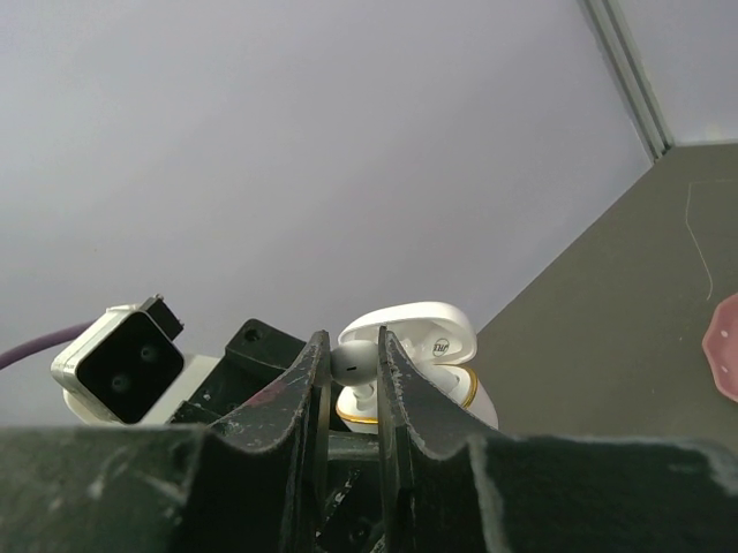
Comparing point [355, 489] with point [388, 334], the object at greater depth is point [355, 489].
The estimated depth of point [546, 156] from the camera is 704 mm.
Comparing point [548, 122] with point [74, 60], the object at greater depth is point [548, 122].
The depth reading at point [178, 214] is 556 mm.
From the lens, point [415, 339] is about 152 mm away.
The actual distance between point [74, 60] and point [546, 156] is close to 639 mm.
